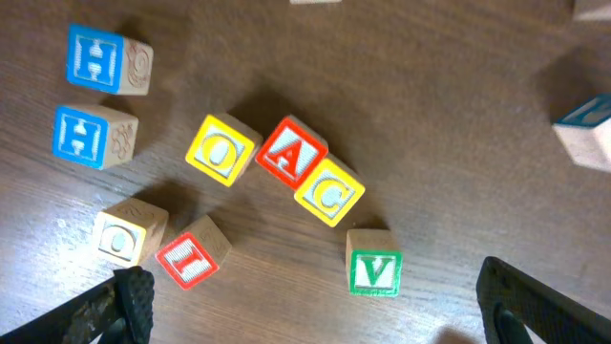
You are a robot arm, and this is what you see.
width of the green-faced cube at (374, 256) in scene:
0.032 metres
